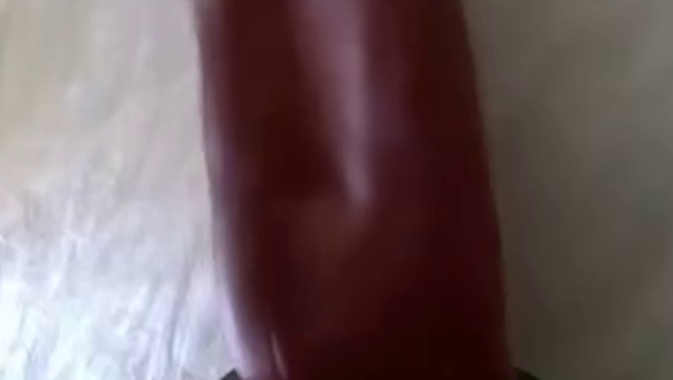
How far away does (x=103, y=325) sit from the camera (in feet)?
0.391

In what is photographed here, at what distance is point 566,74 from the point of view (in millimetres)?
90

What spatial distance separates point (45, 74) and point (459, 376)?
7.8 centimetres

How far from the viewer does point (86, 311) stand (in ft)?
0.393

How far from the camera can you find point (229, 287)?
3.33 inches

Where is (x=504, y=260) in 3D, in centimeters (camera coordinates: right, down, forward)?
(2.2, 0.9, 9.6)

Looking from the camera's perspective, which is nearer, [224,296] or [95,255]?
[224,296]

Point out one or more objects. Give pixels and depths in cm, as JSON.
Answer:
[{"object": "long dark red chili pepper", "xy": [356, 202], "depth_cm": 8.0}]

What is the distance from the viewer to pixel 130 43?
0.353 ft

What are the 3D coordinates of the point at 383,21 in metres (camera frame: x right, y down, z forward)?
(0.005, -0.017, 0.079)

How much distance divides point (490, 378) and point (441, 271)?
0.58 inches

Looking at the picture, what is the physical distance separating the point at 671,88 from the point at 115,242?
82 mm

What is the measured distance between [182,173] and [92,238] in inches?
0.81

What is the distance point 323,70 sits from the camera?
8.1cm

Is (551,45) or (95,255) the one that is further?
(95,255)

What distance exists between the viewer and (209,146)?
0.086m

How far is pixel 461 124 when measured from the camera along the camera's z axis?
0.081 metres

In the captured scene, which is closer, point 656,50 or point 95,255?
point 656,50
